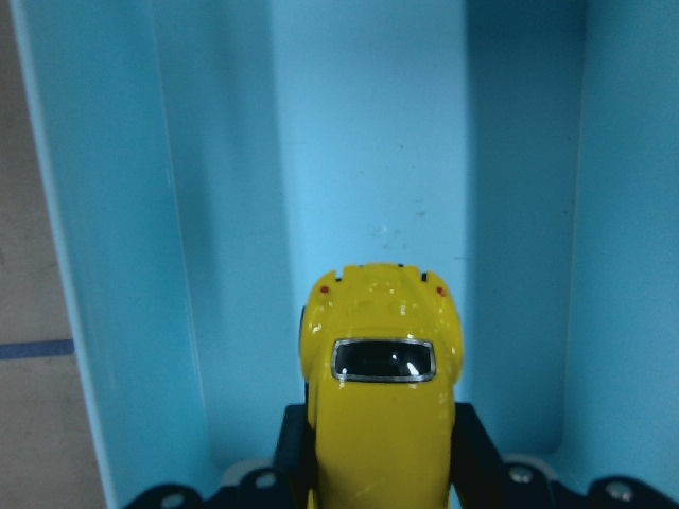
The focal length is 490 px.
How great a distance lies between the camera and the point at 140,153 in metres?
0.241

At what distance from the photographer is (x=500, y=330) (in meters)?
0.289

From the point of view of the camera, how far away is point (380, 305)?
4.87 inches

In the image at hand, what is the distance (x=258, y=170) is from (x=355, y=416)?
181 mm

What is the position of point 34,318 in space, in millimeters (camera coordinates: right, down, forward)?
(-186, 40, 291)

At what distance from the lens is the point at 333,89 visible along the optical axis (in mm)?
257

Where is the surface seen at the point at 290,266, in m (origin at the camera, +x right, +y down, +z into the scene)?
(-0.032, 0.009, 0.280)

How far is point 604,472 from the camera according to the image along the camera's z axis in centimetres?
27.3

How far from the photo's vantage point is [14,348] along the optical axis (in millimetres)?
296

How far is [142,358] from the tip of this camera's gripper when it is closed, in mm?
138

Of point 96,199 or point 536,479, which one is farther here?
point 96,199

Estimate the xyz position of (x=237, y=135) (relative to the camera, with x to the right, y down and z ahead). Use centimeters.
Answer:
(-5.8, -6.2, 26.3)

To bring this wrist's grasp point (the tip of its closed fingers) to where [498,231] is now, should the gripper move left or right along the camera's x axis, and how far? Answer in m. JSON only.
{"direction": "right", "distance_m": 0.074}

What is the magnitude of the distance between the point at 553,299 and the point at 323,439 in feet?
0.692

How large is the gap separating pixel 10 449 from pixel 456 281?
0.302 meters

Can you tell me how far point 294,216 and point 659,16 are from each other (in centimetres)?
19.4

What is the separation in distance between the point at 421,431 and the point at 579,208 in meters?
0.202

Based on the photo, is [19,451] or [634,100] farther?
[19,451]

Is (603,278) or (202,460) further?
(202,460)

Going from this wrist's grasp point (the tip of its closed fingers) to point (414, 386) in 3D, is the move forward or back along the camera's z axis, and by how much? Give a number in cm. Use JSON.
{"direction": "back", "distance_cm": 4.5}

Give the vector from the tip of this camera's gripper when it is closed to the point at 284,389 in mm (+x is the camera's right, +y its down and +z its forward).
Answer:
(-48, 24, 138)

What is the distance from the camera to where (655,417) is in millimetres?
231

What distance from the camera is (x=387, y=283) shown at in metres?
0.130

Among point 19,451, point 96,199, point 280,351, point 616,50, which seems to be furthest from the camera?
point 19,451

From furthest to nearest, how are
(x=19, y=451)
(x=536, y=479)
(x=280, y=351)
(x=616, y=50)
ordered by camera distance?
(x=19, y=451) > (x=280, y=351) > (x=616, y=50) > (x=536, y=479)

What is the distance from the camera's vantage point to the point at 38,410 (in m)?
0.306

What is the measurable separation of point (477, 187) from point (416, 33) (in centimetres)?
8.7
